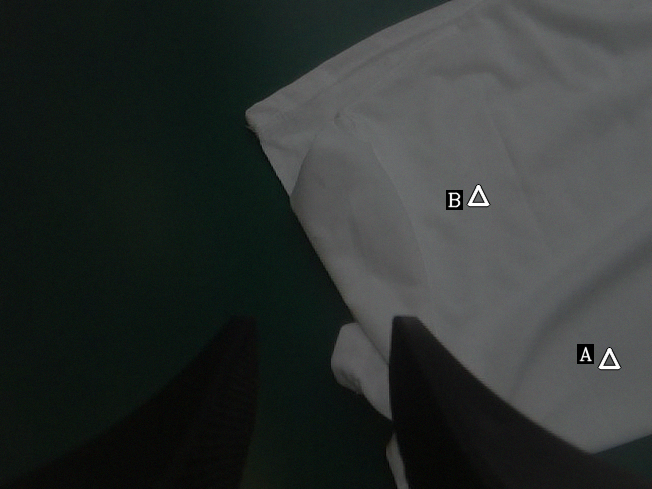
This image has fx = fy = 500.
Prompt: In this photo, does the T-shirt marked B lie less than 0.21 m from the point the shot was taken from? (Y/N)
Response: N.

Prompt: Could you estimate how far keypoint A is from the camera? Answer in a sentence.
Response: It's roughly 0.304 m from the lens.

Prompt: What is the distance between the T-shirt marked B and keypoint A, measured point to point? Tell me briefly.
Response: Around 0.126 m, point to point.

